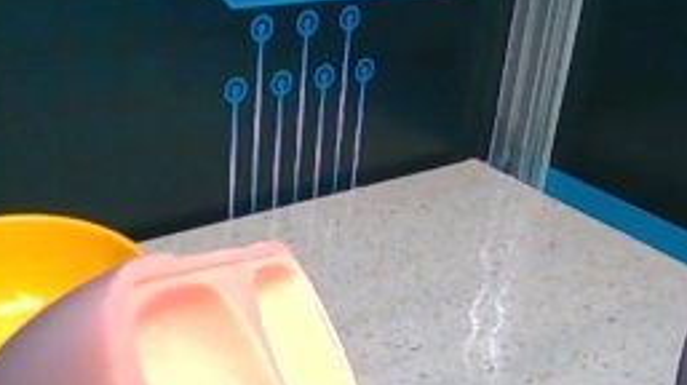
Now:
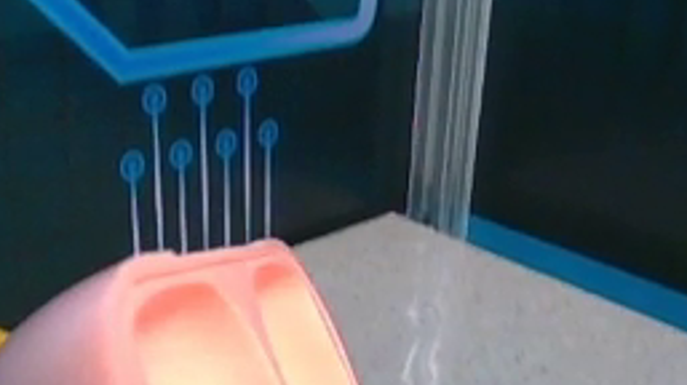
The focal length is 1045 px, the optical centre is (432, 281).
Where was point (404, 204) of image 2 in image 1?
[487, 151]
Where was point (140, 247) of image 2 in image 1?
[236, 168]
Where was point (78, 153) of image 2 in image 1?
[188, 74]
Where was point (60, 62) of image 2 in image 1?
out of view
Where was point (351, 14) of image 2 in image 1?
out of view
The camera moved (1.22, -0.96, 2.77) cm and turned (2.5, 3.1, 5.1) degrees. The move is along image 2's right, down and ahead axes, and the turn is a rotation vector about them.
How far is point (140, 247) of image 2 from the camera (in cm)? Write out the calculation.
Same point in image 1: (236, 168)
Lens distortion: small
Corrected for the turn = (236, 168) rotated by (-2.5, -3.1, -5.1) degrees = (170, 233)
Disparity in x = 170 - 140 = 30 px
Pixels from centre = 170 - 432 = -262 px
Depth = (focal length * move right - pixels from centre * move ahead) / disparity = (1045 * 1.22 - (-262) * 2.77) / 30 = (1274.9 - (-725.74)) / 30 = 2000.64 / 30 = 66.7 cm
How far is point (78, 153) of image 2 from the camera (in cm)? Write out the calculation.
Same point in image 1: (188, 74)
Lens distortion: small
Corrected for the turn = (188, 74) rotated by (-2.5, -3.1, -5.1) degrees = (114, 143)
Disparity in x = 114 - 78 = 36 px
Pixels from centre = 114 - 432 = -318 px
Depth = (focal length * move right - pixels from centre * move ahead) / disparity = (1045 * 1.22 - (-318) * 2.77) / 36 = (1274.9 - (-880.86)) / 36 = 2155.76 / 36 = 59.9 cm
